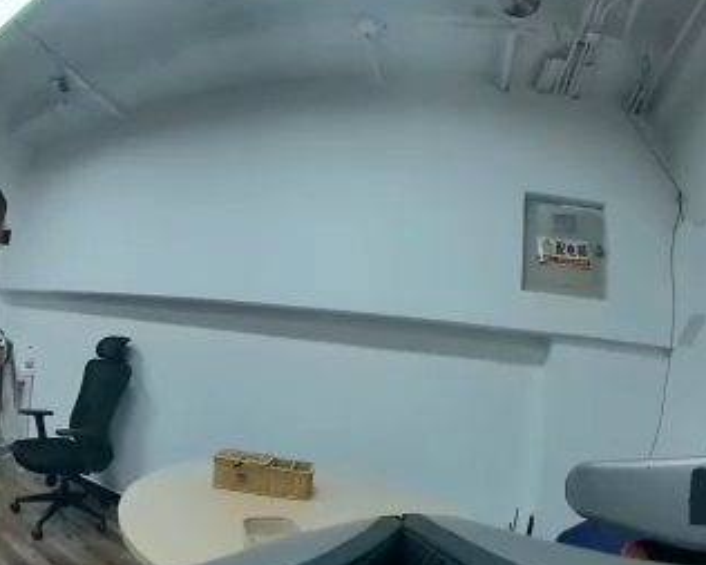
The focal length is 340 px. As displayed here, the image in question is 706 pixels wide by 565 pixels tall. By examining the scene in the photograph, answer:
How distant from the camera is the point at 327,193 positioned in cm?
188.6

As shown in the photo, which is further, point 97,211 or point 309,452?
point 97,211

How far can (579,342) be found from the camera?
1.405 metres

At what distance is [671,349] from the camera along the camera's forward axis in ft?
4.176

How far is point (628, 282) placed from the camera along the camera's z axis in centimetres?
141.8

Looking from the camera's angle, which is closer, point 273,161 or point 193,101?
point 273,161

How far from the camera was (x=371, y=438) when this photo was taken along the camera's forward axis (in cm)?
157.4

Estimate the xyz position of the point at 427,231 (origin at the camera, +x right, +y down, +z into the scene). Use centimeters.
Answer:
(37.4, -26.7, 170.4)

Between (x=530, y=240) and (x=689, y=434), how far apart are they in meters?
1.232

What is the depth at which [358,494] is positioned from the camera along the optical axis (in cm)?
94.9

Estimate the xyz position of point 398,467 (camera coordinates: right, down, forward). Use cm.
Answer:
(22.1, 92.6, 150.4)

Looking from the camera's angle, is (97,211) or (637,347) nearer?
(637,347)

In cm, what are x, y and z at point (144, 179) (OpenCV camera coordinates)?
(-146.8, -76.9, 225.2)

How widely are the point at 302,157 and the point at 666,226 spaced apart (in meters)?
2.112

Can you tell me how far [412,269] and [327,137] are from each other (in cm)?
97.7

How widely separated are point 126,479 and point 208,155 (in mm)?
2196

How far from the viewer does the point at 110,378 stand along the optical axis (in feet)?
5.925

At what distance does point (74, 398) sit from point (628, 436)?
11.530 ft

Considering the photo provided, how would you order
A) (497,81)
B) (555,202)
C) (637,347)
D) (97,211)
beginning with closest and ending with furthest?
1. (637,347)
2. (555,202)
3. (497,81)
4. (97,211)

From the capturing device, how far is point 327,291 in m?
1.710

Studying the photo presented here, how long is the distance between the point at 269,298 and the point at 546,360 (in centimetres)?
147.2

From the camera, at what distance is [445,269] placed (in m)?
1.625

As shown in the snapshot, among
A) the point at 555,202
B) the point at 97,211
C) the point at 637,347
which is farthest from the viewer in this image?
the point at 97,211
